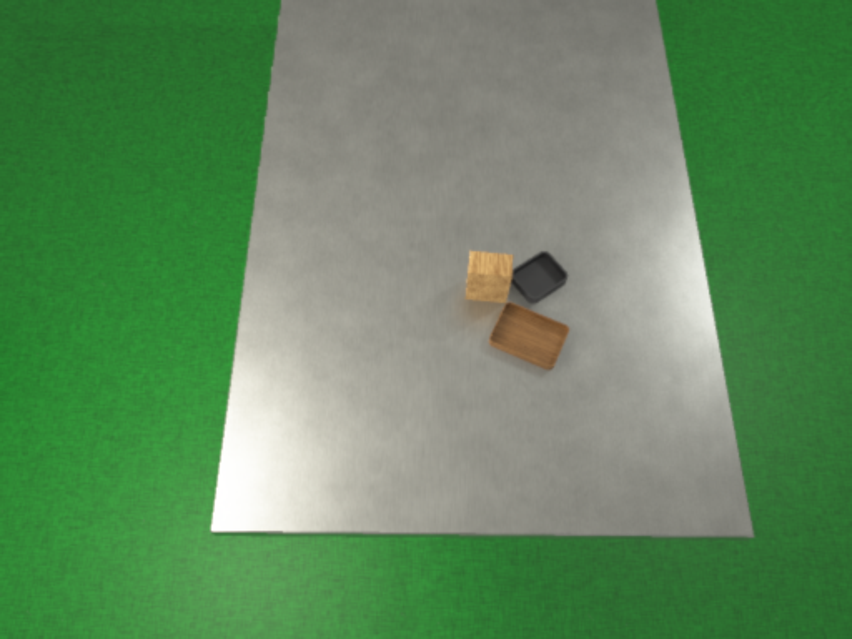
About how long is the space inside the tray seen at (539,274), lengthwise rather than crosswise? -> 6.8 cm
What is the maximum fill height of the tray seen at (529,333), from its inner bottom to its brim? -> 1.2 cm
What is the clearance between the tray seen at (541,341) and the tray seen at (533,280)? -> 1.8 cm
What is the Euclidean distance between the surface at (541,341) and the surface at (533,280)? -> 10.4 cm
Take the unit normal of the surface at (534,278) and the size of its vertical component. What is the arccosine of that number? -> 0°
